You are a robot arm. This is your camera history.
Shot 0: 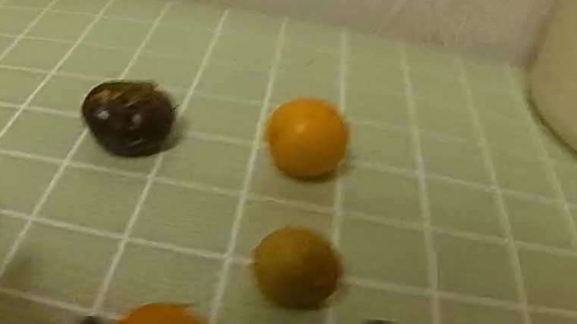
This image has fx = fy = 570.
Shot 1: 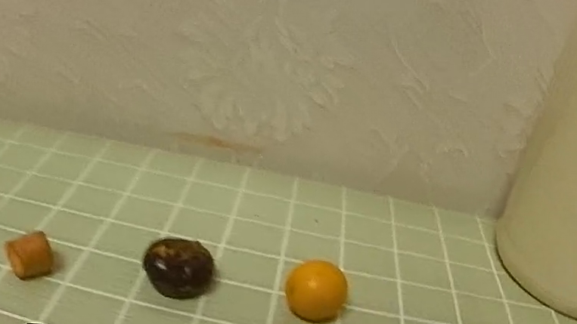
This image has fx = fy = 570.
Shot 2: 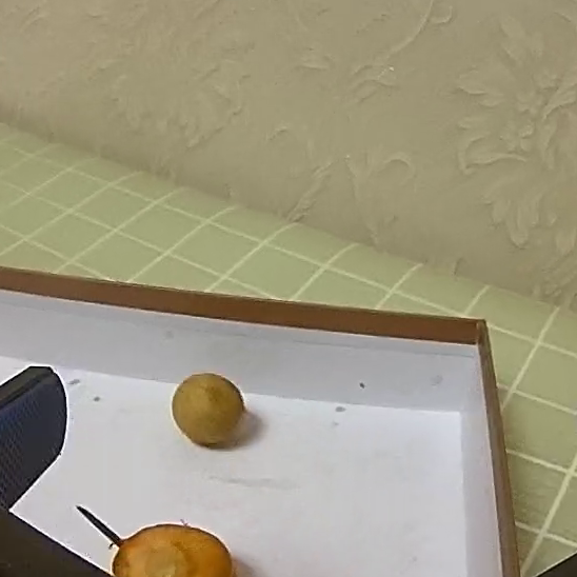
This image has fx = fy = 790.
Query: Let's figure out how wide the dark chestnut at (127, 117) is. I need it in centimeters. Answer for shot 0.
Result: 4.0
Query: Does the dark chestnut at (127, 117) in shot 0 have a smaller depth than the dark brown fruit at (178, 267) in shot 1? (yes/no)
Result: yes
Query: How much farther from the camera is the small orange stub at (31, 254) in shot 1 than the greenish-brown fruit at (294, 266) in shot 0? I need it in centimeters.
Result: 12.1
